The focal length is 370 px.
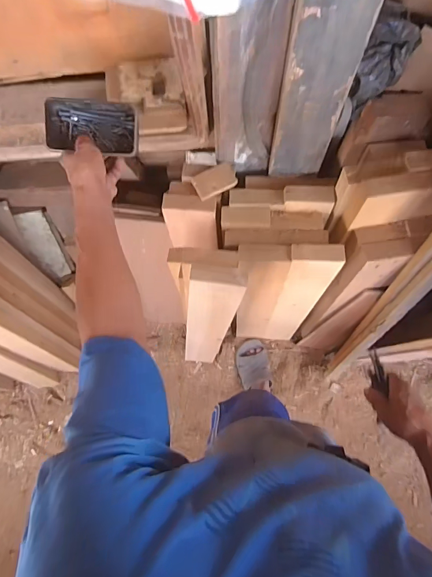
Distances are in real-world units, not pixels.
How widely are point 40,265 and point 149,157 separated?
20.96 inches

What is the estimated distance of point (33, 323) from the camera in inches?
41.66

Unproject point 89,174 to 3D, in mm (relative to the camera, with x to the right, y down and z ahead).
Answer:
(-180, -162, 527)

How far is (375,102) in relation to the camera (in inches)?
24.40

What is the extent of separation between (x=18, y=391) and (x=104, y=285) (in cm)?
114.0

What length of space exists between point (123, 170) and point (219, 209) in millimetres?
387

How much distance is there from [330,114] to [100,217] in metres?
0.39

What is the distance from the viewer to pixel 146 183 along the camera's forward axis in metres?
1.07

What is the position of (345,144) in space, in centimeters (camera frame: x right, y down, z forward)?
(24.0, -26.7, 69.3)

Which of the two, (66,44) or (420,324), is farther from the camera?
(420,324)

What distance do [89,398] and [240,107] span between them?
1.604 feet

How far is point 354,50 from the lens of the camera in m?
0.47

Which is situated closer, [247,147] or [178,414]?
[247,147]

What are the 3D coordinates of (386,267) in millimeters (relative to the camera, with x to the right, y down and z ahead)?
(342, -42, 748)

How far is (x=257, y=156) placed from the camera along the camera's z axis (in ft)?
2.36

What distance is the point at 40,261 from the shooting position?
4.027ft

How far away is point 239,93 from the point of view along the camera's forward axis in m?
0.57

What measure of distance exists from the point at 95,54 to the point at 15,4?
130 mm

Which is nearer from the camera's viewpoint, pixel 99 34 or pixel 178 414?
pixel 99 34

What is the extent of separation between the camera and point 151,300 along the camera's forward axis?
1.40 meters

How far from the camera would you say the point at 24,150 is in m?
0.72

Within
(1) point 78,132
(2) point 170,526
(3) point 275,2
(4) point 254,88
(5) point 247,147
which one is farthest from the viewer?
(5) point 247,147

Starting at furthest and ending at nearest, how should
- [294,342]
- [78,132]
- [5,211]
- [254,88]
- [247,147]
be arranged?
1. [294,342]
2. [5,211]
3. [247,147]
4. [78,132]
5. [254,88]
